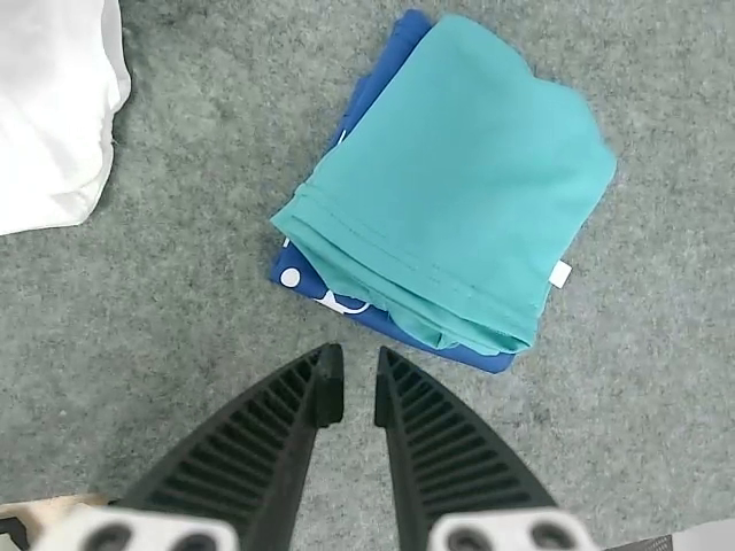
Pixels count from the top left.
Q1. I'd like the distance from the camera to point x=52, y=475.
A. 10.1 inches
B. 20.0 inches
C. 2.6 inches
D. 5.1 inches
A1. A.

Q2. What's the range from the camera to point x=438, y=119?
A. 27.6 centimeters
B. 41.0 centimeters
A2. A.

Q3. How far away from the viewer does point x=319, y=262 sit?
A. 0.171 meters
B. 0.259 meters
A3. B.

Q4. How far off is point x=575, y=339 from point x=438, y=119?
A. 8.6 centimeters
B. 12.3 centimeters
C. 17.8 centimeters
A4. C.

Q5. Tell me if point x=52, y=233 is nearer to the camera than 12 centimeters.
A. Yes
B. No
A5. B.

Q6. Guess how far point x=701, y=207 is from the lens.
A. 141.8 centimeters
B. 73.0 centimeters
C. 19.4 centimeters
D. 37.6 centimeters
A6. D.

